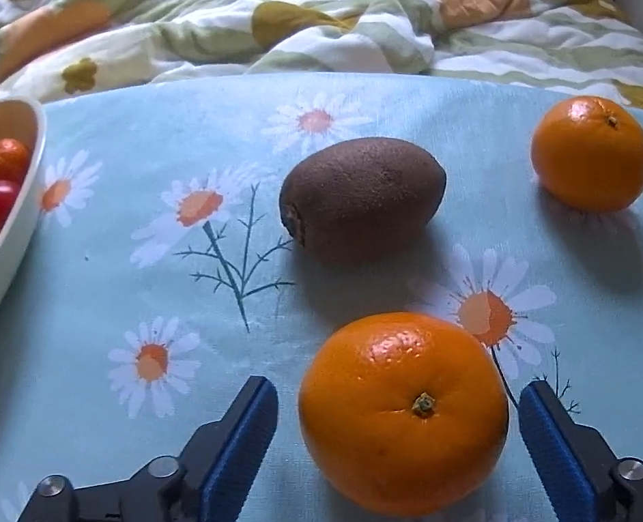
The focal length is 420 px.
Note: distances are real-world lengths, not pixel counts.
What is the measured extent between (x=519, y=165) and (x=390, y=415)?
156 mm

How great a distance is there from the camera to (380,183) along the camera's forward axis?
144 millimetres

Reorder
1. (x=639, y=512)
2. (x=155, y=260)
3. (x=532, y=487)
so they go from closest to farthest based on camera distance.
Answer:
(x=639, y=512)
(x=532, y=487)
(x=155, y=260)

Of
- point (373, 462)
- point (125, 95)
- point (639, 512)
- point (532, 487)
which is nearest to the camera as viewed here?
point (639, 512)

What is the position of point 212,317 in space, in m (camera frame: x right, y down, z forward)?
(-0.043, 0.021, 0.159)

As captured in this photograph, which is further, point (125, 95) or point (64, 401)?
point (125, 95)

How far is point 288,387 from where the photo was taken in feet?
0.468

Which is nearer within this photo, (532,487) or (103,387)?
(532,487)

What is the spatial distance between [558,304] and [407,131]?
11.5cm

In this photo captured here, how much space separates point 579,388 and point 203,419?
13.9 centimetres

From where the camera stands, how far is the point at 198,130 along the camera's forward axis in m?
0.218

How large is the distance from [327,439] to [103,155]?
0.204 meters

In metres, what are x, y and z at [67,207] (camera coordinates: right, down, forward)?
(-0.139, -0.029, 0.198)

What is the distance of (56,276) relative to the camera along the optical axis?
0.175 m

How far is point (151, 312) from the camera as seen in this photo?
162 mm

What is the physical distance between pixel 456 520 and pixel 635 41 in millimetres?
863

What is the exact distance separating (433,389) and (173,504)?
0.065 m

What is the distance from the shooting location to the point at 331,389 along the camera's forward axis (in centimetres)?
10.1

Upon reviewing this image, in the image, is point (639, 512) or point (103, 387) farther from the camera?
point (103, 387)

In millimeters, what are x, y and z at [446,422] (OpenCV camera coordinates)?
(29, 38, 91)

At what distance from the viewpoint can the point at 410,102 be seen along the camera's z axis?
222 millimetres

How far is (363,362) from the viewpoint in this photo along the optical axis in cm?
10.1

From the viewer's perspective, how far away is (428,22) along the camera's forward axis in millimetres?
586
